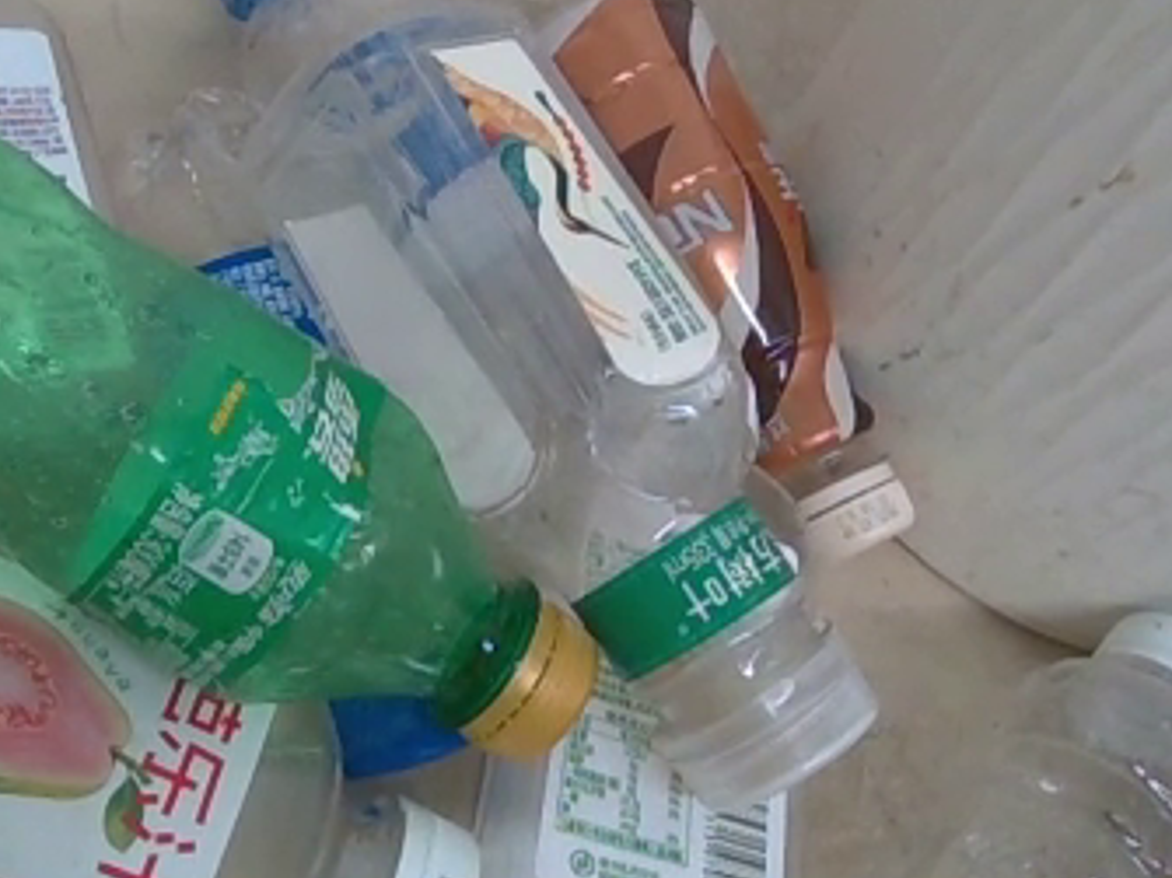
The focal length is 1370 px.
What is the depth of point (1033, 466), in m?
0.342
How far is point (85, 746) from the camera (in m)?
0.229
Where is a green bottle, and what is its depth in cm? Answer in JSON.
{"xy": [127, 428], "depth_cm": 21.2}
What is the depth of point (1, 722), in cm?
22.6
